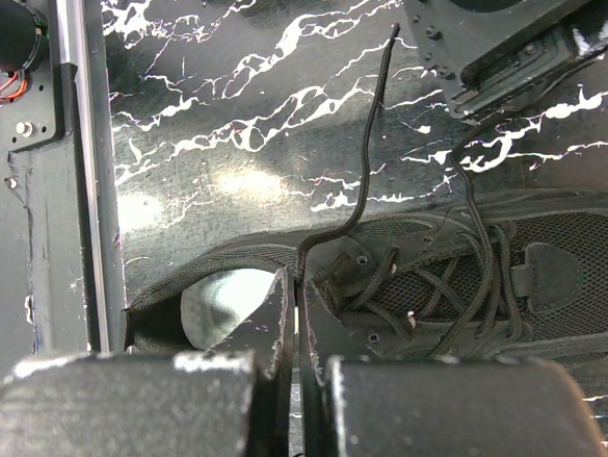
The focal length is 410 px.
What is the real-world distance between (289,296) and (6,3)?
1.315 feet

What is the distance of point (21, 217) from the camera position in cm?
38.4

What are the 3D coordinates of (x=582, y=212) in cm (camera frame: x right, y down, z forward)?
(12.4, -0.7, 18.0)

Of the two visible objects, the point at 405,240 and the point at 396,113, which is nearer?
the point at 405,240

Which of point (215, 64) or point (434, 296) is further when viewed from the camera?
point (215, 64)

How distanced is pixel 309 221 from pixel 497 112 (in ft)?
0.453

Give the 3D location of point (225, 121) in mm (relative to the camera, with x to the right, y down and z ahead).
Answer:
(-61, -83, 317)

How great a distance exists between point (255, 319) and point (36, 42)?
407mm

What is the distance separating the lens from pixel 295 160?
295 millimetres

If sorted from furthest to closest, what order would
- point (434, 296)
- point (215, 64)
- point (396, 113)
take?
point (215, 64) > point (396, 113) > point (434, 296)

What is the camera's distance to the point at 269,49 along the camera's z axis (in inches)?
12.09

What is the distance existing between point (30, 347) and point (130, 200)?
0.171 metres

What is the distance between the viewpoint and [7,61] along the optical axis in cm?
36.8

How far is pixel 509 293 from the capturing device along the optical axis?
0.169m

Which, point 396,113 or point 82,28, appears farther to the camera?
point 82,28

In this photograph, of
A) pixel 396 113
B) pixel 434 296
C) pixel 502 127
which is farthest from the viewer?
pixel 396 113

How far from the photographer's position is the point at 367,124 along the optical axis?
0.911ft

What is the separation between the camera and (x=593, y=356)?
0.188 m

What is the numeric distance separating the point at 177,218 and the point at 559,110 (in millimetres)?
275

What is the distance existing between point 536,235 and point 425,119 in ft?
0.387

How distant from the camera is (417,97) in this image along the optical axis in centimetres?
26.8

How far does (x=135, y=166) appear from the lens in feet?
1.132

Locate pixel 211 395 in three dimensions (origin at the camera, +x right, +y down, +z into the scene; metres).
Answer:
(-0.010, 0.017, 0.042)
